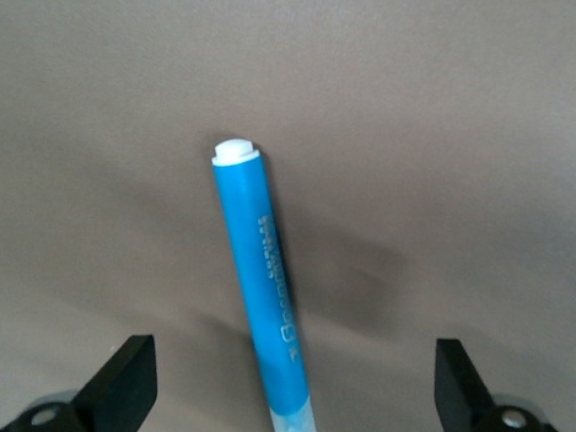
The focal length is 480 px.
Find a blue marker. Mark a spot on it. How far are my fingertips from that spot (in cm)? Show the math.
Where the fingertips would meet: pixel (300, 350), depth: about 16.4 cm
Blue marker: pixel (240, 174), depth: about 14.3 cm
Forward = object depth - fingertip depth = 14.3 - 16.4 = -2.1 cm
Right of the fingertips: about -1.7 cm
Down from the fingertips: about -6.1 cm
Total distance = sqrt(forward^2 + right^2 + down^2) = sqrt((-2.1)^2 + (-1.7)^2 + (-6.1)^2) = 6.7 cm
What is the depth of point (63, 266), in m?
0.17
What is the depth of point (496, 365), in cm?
16.7
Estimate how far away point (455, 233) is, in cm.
15.6
